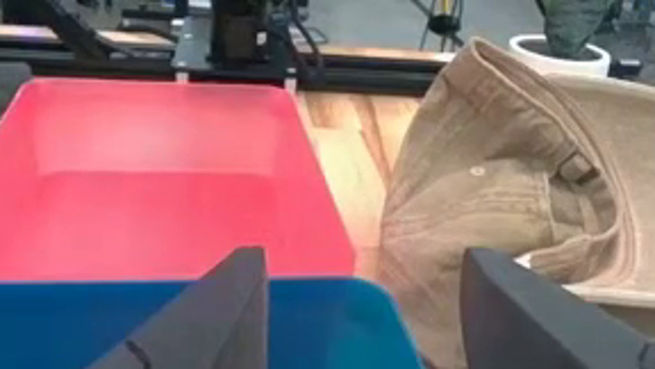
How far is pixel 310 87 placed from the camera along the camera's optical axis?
2.511 ft

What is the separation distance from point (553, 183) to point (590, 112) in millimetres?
47

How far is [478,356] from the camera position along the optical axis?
99mm

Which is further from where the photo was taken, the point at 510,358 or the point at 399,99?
the point at 399,99

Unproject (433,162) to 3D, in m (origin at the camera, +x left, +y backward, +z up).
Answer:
(-0.066, -0.469, 0.014)

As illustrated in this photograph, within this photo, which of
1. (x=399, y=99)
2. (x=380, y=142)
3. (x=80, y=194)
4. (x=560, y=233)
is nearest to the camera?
(x=560, y=233)

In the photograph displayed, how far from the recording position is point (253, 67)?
2.441 feet

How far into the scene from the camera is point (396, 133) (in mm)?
679

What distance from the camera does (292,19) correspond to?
2.631 feet

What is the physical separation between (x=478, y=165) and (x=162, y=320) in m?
0.40

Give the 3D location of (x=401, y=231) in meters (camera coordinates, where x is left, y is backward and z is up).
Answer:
(-0.043, -0.438, -0.027)

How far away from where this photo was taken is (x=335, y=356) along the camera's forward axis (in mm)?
353

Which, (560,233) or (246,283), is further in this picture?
(560,233)

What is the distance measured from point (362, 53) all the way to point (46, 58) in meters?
0.35

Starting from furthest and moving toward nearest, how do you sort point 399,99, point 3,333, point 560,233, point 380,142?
point 399,99 > point 380,142 > point 560,233 > point 3,333

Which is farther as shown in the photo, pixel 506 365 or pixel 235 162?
pixel 235 162

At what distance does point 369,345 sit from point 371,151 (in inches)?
12.36

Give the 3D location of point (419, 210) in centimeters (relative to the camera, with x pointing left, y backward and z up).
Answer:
(-5.4, -44.4, -1.5)

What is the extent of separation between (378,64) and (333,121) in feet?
0.52

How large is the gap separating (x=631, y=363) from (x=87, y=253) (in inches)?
16.39

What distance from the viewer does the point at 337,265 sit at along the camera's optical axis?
0.36 meters

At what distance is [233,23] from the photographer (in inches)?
28.69

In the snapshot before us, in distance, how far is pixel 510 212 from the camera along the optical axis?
42.2 cm
